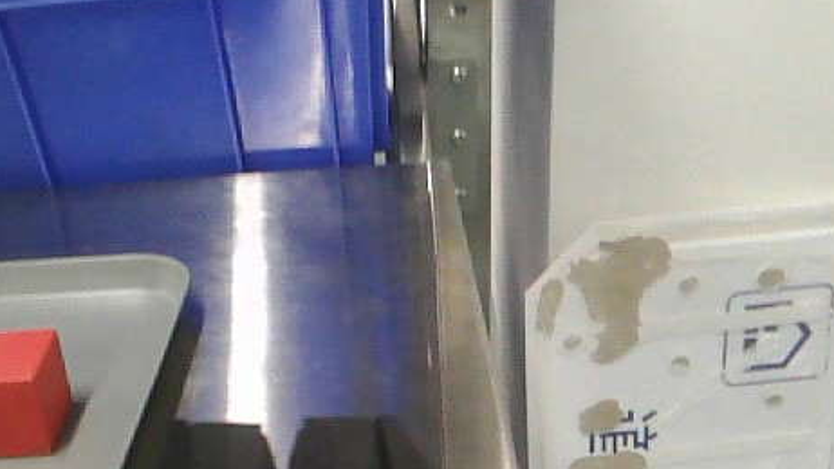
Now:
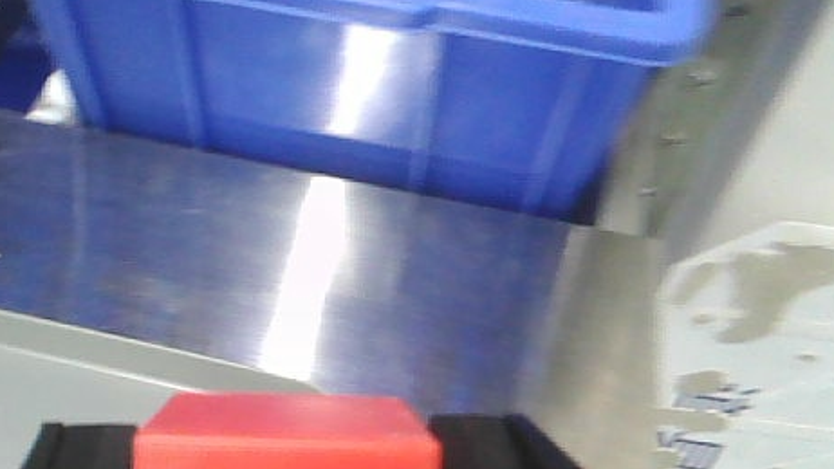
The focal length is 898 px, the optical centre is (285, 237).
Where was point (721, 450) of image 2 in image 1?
out of view
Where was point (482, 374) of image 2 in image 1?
[301, 245]
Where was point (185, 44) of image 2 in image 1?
[14, 75]
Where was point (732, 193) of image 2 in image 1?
[544, 205]
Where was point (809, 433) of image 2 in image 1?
[722, 451]
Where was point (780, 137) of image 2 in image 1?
[559, 140]
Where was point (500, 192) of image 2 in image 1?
[306, 153]
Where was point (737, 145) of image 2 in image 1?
[535, 167]
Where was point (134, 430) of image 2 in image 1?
on the gripper
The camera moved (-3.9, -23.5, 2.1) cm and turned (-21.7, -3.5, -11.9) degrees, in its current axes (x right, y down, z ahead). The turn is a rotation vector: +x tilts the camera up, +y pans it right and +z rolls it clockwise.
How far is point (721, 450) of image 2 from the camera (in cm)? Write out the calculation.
In image 1: out of view, so can't triangulate
Depth by eye ≈ 94.2 cm
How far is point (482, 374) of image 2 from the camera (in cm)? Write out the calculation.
In image 1: (301, 245)
Lens distortion: small
Without the rotation = (301, 245) rotated by (21.7, 3.5, 11.9) degrees = (395, -100)
Parallax in y = -100 - 374 = -474 px
Pixels from centre = -100 - 237 = -337 px
Depth = (focal length · move down - pixels from centre · move ahead) / parallax = (898 · (-23.5) - (-337) · 2.1) / (-474) = (-21103 - (-707.7)) / (-474) = -20395.3 / (-474) = 43.0 cm
